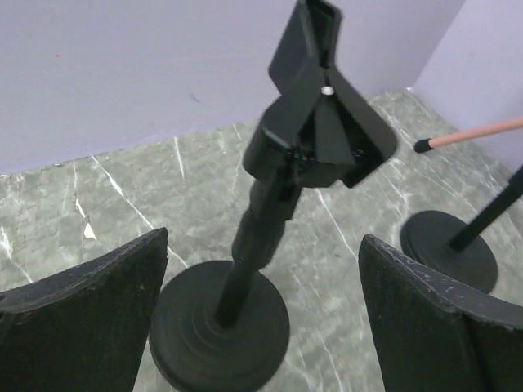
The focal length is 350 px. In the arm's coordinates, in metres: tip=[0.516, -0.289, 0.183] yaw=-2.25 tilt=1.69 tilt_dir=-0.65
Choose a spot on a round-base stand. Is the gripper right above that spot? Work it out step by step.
Round-base stand: at (430, 229)
Spot straight below the gripper: (262, 239)
Offset right in the picture: about 0.224 m
Offset up in the picture: about 0.173 m
Picture right, in the arm's axes = (cos(yaw), sin(yaw)) = (cos(-2.25), sin(-2.25)) = (-0.628, -0.778)
Picture up, in the arm's axes = (-sin(yaw), cos(yaw)) = (0.778, -0.628)
Move = offset right * picture right + offset up * picture up = 0.224 * (-0.628, -0.778) + 0.173 * (0.778, -0.628) = (-0.006, -0.283) m
Goal = tip + move = (0.516, -0.289) + (-0.006, -0.283) = (0.510, -0.572) m
Distance to move = sqrt((-0.006)^2 + (-0.283)^2) = 0.283 m
Lined up (within 0.02 m)? 0.283 >= 0.02, so no
